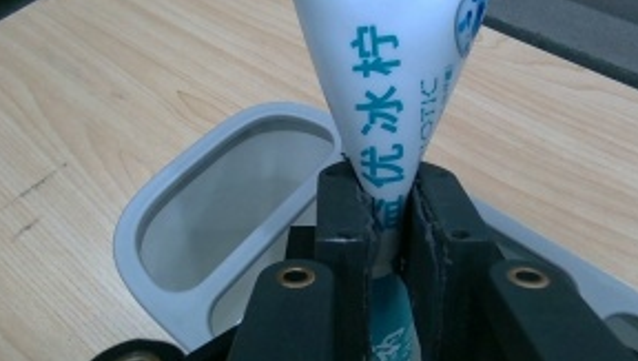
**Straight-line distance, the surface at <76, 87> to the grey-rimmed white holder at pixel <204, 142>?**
219 millimetres

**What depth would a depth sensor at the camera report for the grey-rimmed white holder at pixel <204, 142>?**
148 millimetres

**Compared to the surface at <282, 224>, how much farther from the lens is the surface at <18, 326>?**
99 millimetres

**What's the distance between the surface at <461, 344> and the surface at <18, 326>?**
228 millimetres

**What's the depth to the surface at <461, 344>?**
78 millimetres

